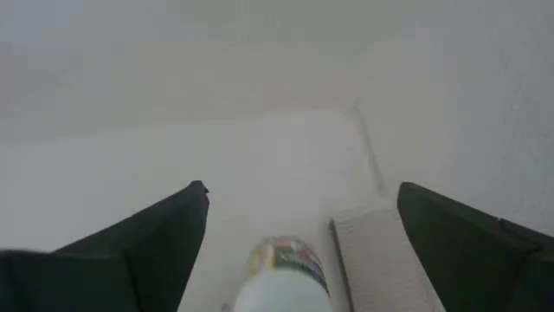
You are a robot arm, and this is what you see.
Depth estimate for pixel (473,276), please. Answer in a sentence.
Its depth is about 2.9 inches.
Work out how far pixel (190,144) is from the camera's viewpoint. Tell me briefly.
9.1 inches, roughly.
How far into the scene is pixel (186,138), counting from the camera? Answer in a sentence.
That's 9.2 inches.
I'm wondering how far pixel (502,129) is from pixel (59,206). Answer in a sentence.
My estimate is 15.3 inches.
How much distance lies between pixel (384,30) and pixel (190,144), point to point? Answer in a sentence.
They're about 9.1 inches apart.
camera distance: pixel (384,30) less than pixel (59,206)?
no
